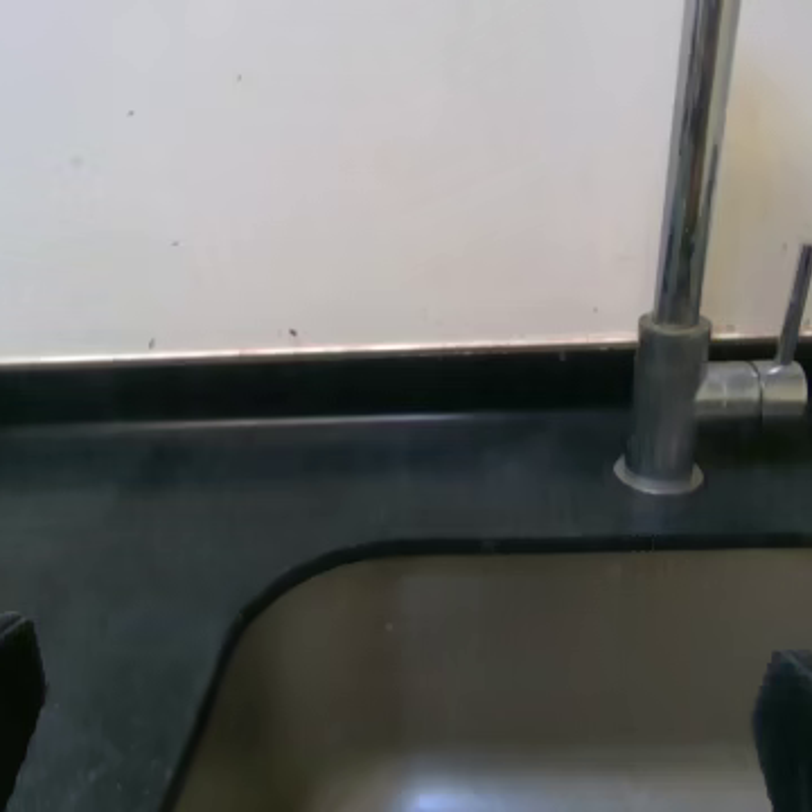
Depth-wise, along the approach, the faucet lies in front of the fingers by 27 cm.
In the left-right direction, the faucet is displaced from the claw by 14 cm to the right.
